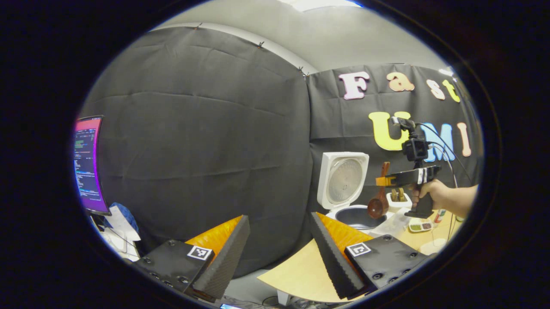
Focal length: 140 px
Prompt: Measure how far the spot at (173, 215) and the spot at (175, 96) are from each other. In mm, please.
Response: 630 millimeters

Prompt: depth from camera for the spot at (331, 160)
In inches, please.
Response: 17.7 inches

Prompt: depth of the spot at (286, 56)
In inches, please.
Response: 83.1 inches

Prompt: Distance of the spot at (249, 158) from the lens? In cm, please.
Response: 76.9 centimeters

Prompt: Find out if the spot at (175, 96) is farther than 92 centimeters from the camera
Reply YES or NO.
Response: NO

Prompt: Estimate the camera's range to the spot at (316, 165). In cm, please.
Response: 111.4 centimeters

